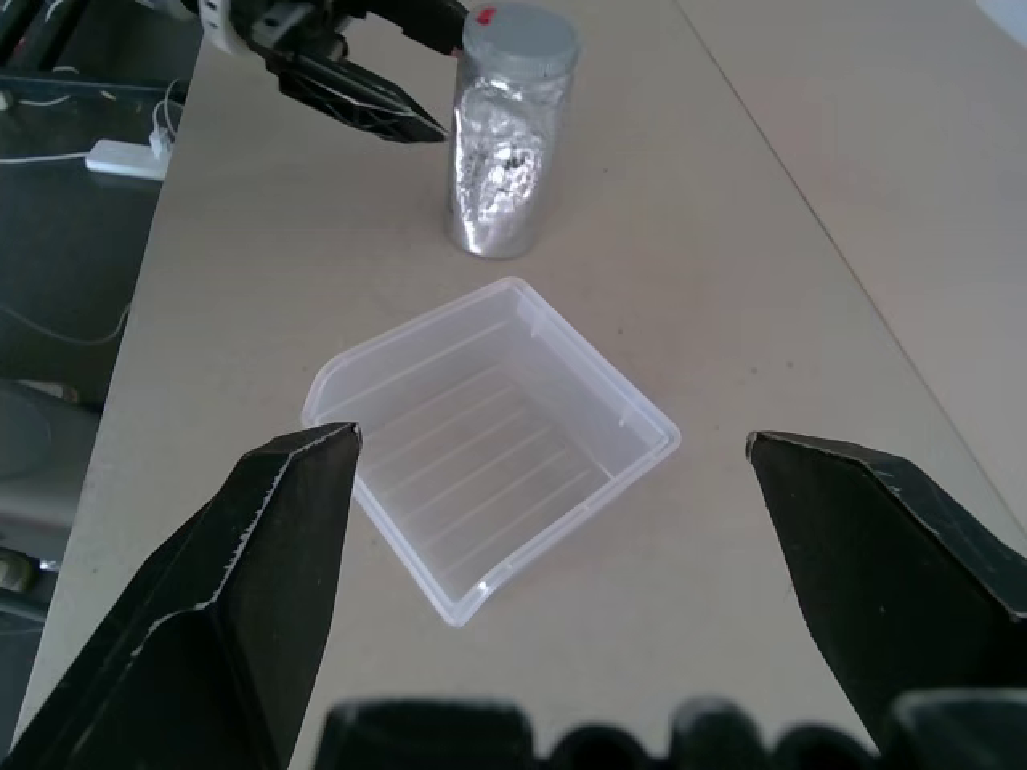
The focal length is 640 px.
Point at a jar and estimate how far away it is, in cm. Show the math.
Position in the image: (509, 137)
Edge pixels: (453, 120), (555, 140)
Span in pixels = sqrt((555 - 453)**2 + (140 - 120)**2) = 104 px
Physical span ~ 4.8 cm
Distance = focal length * physical span / span in pixels = 640 * 4.8 / 104 = 29.5 cm
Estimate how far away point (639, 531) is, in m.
0.27
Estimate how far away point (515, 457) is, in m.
0.28
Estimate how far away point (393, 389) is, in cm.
26.6
